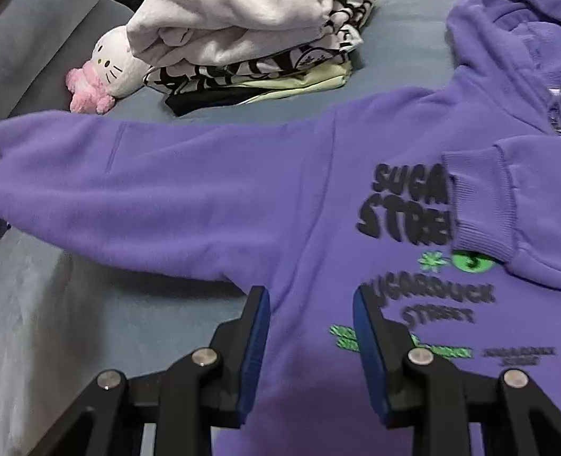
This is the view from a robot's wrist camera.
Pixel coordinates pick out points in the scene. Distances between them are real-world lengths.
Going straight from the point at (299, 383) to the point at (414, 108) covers twenty-five centimetres.
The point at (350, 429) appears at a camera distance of fifteen centimetres.
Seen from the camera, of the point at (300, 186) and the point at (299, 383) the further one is the point at (300, 186).
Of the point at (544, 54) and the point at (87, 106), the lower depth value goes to the point at (544, 54).
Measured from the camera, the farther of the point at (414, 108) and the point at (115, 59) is the point at (115, 59).
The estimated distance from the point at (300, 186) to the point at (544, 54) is thirty-three centimetres.
